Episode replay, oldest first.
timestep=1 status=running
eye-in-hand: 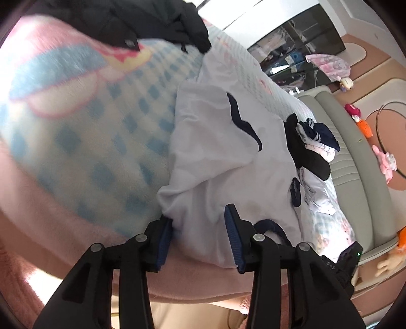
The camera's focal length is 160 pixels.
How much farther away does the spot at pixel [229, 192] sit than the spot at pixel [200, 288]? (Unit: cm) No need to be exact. Close to 4 cm.
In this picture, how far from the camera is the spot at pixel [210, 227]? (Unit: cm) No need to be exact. Roughly 12 cm from the viewpoint.
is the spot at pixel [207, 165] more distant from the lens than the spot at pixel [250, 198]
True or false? False
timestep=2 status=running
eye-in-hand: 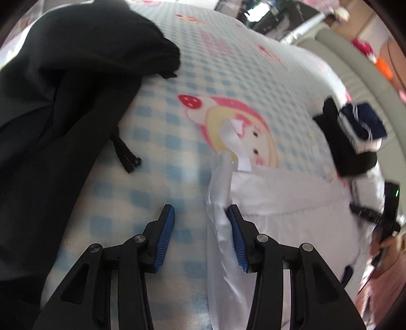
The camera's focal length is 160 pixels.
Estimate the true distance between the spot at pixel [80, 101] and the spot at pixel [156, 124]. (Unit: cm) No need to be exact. It's about 7 cm.
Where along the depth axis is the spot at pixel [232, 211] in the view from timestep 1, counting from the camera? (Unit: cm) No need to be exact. Roughly 11 cm.
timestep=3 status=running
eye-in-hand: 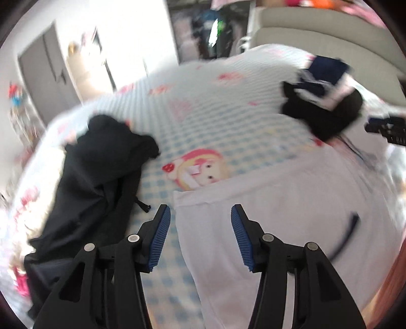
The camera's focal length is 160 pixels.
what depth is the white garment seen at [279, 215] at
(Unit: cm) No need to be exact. I'd estimate 20 cm.
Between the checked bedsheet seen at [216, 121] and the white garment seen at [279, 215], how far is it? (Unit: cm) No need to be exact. Looks like 28 cm.
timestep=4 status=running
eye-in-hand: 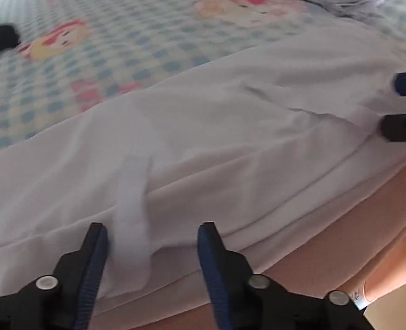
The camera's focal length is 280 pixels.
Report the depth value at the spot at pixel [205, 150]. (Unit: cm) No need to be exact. It's roughly 16 cm from the lens.
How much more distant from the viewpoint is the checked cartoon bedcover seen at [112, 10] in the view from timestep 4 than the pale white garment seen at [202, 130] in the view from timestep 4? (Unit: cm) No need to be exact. It's 21 cm farther away.
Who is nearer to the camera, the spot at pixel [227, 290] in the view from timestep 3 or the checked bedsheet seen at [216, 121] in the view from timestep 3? That's the spot at pixel [227, 290] in the view from timestep 3.
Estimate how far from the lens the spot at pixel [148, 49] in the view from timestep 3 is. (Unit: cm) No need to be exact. Estimated at 126 cm.
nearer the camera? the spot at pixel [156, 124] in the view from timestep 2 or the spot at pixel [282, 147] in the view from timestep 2 That's the spot at pixel [156, 124] in the view from timestep 2.
